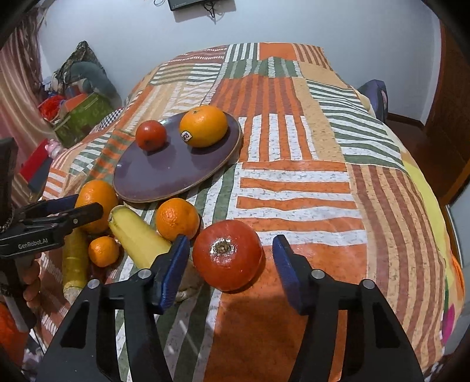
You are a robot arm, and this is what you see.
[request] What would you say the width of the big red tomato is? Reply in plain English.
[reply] About 4.4 cm.
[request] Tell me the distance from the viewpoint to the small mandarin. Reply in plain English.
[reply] It's 13.4 cm away.
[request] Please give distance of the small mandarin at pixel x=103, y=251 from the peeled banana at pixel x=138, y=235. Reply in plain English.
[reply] Best guess: 4.8 cm.
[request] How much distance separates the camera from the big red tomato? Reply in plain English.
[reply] The big red tomato sits about 9.9 cm away.
